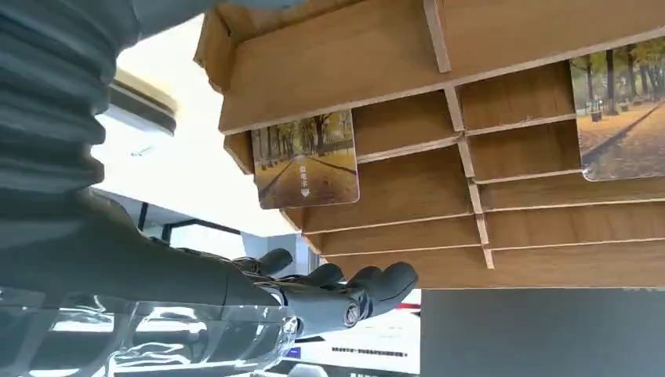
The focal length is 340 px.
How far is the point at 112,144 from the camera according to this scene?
0.901 ft

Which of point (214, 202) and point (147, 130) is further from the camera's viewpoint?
point (214, 202)

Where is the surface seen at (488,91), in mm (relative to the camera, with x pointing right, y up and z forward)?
(57, 37, 125)

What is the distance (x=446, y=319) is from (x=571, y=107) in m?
0.219

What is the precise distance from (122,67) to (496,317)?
33.6cm

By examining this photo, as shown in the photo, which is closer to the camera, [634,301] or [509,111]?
[509,111]

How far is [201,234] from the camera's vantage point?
343.6 centimetres

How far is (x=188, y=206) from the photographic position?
53.2 cm

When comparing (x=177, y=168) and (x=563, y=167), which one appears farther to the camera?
(x=177, y=168)

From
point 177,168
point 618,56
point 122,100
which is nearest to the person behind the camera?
point 618,56

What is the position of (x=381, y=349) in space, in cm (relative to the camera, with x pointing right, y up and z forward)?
(92.6, -301.5, 644.5)

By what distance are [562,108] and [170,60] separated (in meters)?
0.224

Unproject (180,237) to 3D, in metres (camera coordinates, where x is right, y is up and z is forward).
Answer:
(-1.541, -0.462, 3.417)

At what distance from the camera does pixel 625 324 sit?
24.5cm

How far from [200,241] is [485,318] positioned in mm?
3489

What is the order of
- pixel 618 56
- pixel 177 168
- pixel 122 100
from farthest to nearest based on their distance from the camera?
pixel 177 168, pixel 122 100, pixel 618 56

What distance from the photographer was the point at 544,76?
0.391 feet

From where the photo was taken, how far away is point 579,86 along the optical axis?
11.3 centimetres

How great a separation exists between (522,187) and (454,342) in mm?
176

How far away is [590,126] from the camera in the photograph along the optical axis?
113 mm

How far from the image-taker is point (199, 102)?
26.8 centimetres

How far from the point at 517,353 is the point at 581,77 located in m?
0.227

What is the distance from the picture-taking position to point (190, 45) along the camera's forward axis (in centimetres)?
21.1
